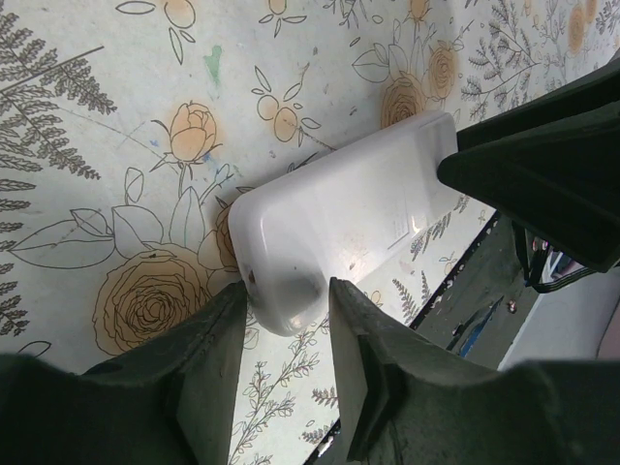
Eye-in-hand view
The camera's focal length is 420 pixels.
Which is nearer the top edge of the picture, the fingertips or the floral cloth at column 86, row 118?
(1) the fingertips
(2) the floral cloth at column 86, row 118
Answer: (2)
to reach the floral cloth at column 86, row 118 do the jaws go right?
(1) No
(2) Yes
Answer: (1)
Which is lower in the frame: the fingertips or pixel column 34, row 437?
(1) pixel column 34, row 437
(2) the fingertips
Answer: (1)
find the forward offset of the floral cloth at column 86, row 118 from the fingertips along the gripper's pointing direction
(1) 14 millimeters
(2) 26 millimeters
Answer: (1)
